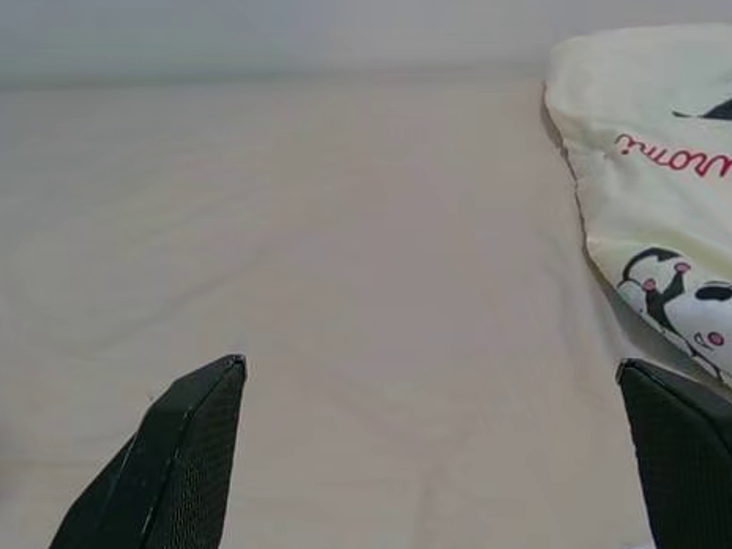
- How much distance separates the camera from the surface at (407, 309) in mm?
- The surface at (407, 309) lies at roughly 552 millimeters from the camera.
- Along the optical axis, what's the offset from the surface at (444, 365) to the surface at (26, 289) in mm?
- The distance from the camera to the surface at (26, 289) exceeds that to the surface at (444, 365) by 119 millimeters.
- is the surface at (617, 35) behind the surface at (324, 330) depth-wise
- yes
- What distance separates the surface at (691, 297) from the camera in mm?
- From where the picture was taken, the surface at (691, 297) is about 439 millimeters away.
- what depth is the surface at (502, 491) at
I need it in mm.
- As far as I can tell, the surface at (502, 491) is 423 millimeters from the camera.
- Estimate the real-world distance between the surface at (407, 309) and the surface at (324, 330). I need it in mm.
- The real-world distance between the surface at (407, 309) and the surface at (324, 330) is approximately 73 millimeters.
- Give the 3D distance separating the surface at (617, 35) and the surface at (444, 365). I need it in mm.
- distance from the surface at (617, 35) to the surface at (444, 365) is roughly 488 millimeters
